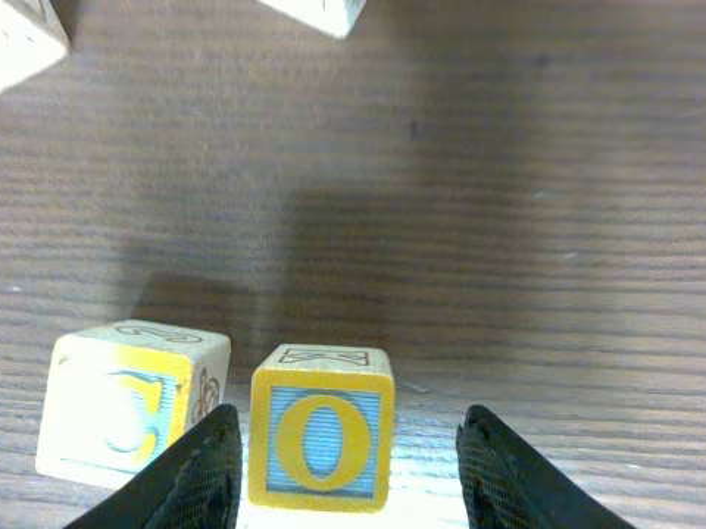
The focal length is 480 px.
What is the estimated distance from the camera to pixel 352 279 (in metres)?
0.128

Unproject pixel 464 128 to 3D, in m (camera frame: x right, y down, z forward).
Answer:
(0.029, -0.036, 0.127)

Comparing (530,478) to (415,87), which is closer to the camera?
(530,478)

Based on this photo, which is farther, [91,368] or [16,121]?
[16,121]

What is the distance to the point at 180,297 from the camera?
0.421ft

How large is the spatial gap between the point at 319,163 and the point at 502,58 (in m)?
0.056

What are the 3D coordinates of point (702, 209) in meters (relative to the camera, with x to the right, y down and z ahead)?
(0.093, -0.015, 0.127)

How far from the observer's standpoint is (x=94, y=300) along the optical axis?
0.422 feet

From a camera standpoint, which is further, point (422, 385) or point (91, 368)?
point (422, 385)

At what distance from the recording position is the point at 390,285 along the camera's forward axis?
5.03 inches

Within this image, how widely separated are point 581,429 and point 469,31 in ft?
0.362

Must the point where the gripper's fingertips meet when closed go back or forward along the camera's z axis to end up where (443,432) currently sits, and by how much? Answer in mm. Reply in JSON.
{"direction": "forward", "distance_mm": 32}

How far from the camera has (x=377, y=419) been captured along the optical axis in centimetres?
9.7

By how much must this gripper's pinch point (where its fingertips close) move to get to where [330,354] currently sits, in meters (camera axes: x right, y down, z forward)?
(-0.003, -0.012, 0.019)

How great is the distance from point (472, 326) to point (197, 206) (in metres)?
0.080

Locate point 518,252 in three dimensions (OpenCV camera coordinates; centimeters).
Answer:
(4.4, -0.3, 12.7)

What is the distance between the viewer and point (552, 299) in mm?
127

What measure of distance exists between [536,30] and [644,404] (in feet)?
0.341

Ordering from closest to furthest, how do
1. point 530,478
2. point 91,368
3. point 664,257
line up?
point 530,478
point 91,368
point 664,257

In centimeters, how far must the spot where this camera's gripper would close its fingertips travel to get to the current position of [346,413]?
0.4

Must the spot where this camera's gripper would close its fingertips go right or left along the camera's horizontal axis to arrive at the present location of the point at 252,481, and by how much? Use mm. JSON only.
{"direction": "left", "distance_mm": 18}

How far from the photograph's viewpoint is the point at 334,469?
0.097 metres

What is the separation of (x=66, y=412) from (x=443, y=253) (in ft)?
0.312

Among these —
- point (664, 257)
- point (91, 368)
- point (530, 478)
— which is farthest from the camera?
point (664, 257)

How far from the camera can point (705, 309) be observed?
127mm

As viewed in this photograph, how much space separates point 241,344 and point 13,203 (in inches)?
2.91

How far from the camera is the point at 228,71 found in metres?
0.128
